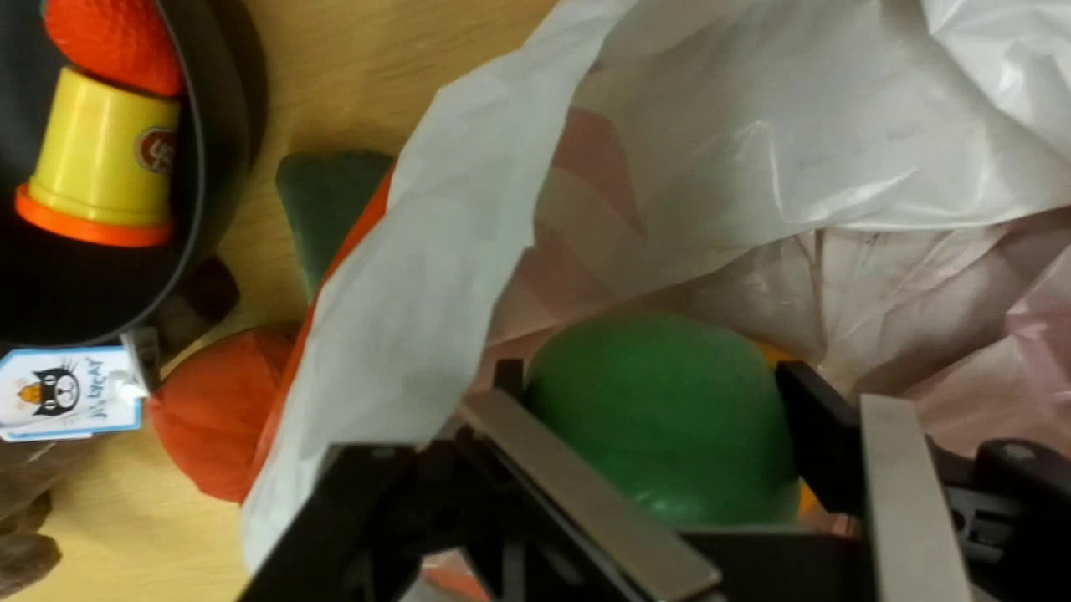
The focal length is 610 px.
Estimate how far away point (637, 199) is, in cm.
23.5
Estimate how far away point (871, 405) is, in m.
0.132
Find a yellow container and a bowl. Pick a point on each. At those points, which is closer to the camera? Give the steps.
Yellow container: at (90, 197), depth ~ 22.1 cm
Bowl: at (84, 289), depth ~ 24.7 cm
Depths: 22.1 < 24.7
Answer: yellow container
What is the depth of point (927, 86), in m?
0.201
